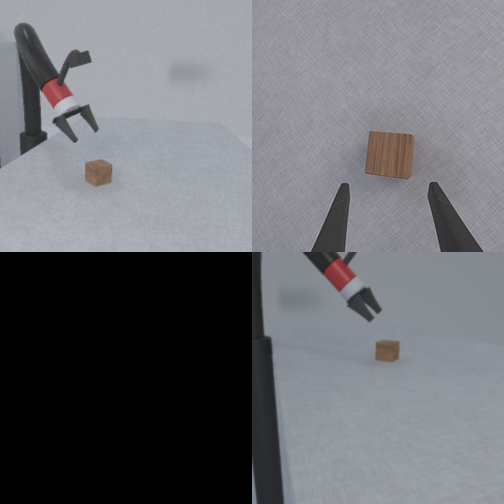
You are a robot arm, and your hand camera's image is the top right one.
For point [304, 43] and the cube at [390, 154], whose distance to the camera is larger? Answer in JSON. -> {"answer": "point [304, 43]"}
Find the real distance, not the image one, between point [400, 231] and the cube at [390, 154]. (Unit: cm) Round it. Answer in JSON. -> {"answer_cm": 9}
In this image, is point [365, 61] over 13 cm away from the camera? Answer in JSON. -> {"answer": true}
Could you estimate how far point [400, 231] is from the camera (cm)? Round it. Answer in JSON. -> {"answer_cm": 23}
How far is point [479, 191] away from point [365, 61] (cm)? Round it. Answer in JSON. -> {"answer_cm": 20}
